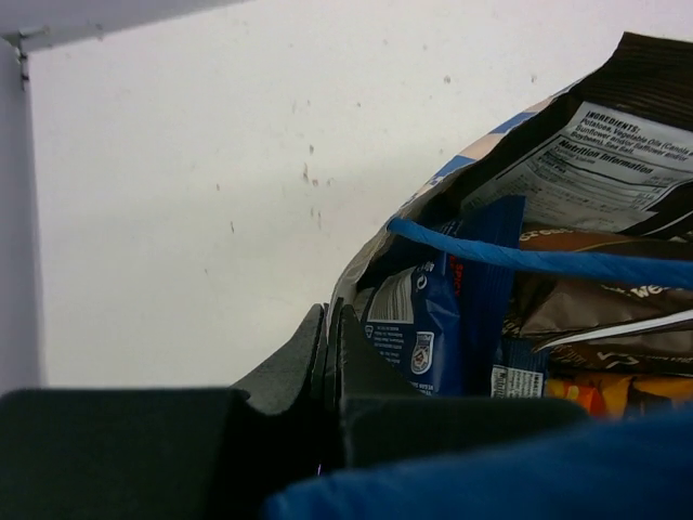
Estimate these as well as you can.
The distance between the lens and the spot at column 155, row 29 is 0.487 m.
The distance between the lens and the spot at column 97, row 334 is 0.426 m.
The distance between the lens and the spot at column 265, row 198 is 0.438 m.
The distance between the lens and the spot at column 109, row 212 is 0.449 m.
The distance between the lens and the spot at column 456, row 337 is 0.172 m.
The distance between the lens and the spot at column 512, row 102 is 0.438 m.
